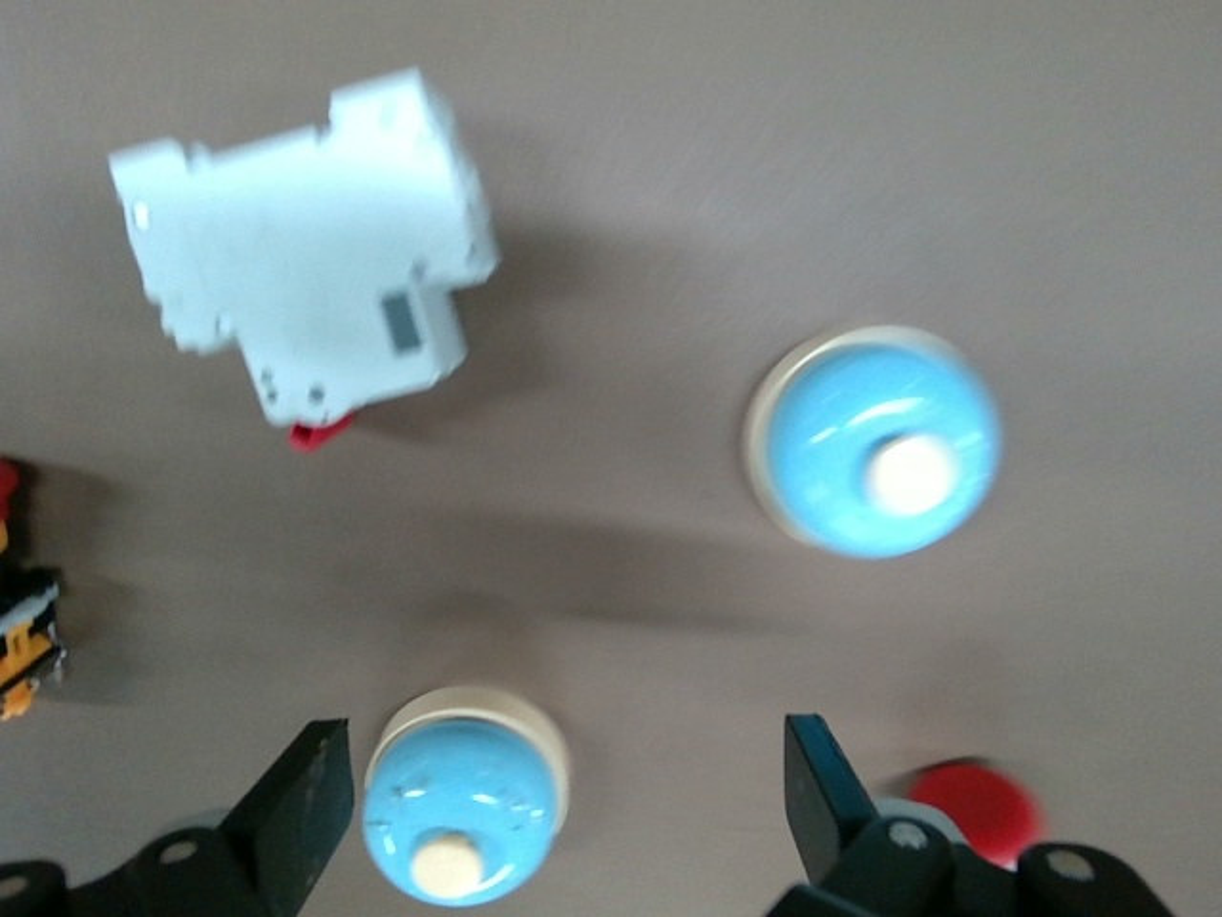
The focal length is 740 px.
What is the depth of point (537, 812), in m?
0.217
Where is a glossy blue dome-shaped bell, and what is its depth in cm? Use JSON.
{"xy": [468, 772], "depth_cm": 21.3}
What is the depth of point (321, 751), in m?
0.134
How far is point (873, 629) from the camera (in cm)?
23.1
